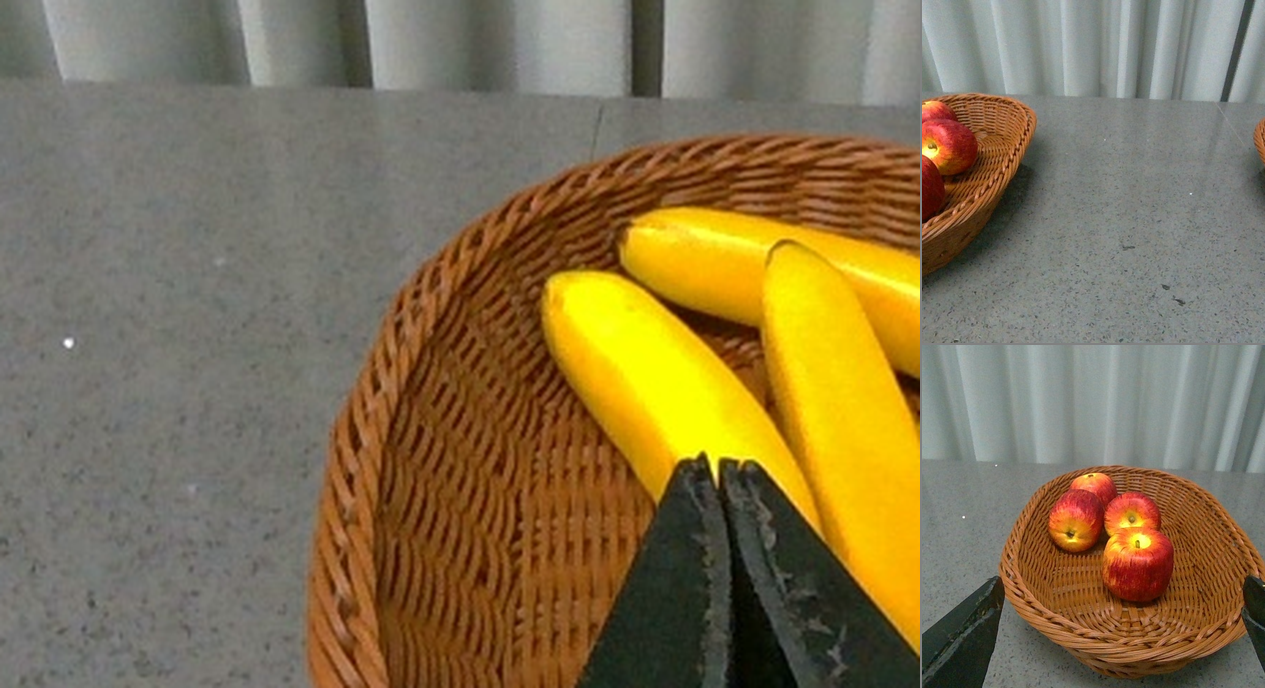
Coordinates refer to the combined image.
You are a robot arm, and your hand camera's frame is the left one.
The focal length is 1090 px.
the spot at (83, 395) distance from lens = 418 mm
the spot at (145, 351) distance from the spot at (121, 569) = 113 mm
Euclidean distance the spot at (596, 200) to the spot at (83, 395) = 202 mm
